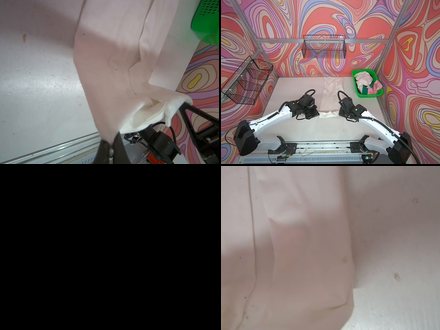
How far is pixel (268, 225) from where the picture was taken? approximately 8.6 inches
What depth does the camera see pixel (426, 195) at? approximately 8.0 inches
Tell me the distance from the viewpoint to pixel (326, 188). approximately 8.3 inches
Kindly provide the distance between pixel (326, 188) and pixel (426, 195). approximately 3.7 inches
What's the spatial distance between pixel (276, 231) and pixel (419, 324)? approximately 6.8 inches
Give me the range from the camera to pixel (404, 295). approximately 8.1 inches
